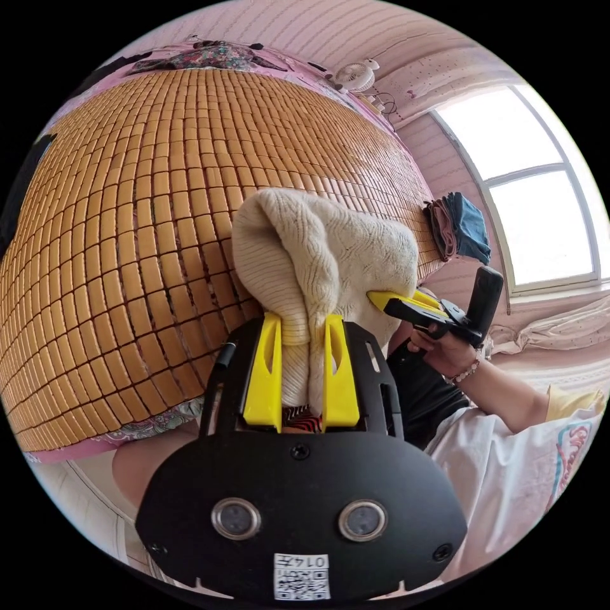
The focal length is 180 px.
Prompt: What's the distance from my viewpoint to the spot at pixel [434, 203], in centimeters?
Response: around 67.0 centimeters

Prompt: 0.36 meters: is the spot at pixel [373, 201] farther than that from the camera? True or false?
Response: true

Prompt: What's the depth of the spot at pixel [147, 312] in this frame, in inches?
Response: around 6.5 inches

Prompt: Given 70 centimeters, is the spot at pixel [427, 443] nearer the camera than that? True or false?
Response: true

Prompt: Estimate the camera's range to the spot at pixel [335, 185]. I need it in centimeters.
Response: around 36.3 centimeters

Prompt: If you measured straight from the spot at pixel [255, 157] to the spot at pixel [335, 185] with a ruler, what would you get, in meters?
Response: around 0.196 meters

